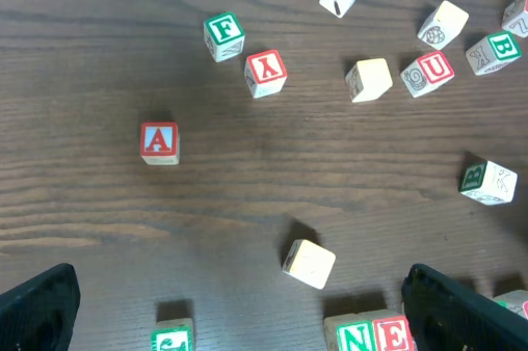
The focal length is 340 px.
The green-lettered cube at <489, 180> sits 31 cm from the gripper's fingertips.
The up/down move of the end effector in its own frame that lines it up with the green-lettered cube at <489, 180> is 7 cm down.
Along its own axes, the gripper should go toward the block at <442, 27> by 21 cm to the right and 5 cm up.
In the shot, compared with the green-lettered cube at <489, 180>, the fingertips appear lower.
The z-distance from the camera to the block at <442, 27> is 34 cm.
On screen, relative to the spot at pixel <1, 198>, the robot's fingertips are lower.
